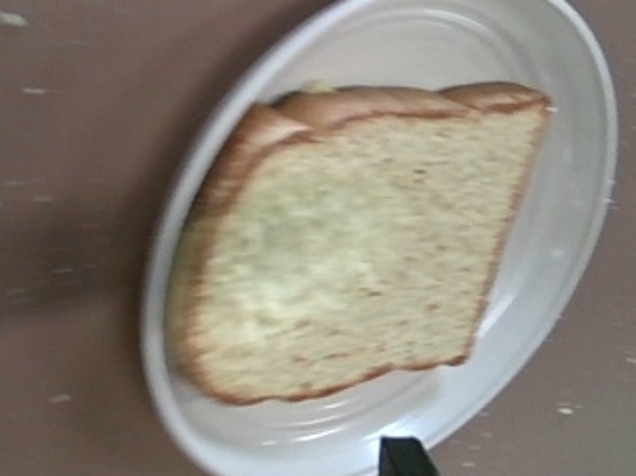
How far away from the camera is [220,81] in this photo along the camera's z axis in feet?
0.786

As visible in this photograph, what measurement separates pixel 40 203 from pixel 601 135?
0.221 metres

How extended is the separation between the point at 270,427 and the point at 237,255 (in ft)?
0.290

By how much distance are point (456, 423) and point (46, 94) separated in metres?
0.221

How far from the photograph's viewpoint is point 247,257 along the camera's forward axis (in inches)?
9.76

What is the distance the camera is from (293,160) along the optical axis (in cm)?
24.0

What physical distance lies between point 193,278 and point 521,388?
0.236 meters

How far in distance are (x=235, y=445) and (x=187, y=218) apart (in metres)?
0.097

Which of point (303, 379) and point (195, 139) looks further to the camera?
point (303, 379)

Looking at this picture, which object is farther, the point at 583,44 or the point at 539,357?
the point at 539,357

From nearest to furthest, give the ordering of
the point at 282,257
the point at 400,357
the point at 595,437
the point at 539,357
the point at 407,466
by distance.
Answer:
the point at 407,466 < the point at 282,257 < the point at 400,357 < the point at 539,357 < the point at 595,437

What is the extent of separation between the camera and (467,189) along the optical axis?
0.289m

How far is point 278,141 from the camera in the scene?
0.235 m

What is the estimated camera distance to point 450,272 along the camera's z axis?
308 millimetres

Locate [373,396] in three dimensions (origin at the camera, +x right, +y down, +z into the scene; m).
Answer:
(0.021, 0.063, 0.339)

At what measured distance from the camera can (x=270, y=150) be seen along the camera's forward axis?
0.768 feet

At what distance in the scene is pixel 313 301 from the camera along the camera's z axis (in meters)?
0.274

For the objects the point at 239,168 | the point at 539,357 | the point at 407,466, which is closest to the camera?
the point at 407,466

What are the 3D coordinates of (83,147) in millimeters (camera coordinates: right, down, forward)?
(-67, -26, 223)

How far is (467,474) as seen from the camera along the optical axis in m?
0.430

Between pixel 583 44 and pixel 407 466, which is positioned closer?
pixel 407 466

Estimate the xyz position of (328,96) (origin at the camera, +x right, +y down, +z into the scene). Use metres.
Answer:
(0.003, -0.044, 0.251)

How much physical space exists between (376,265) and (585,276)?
167mm
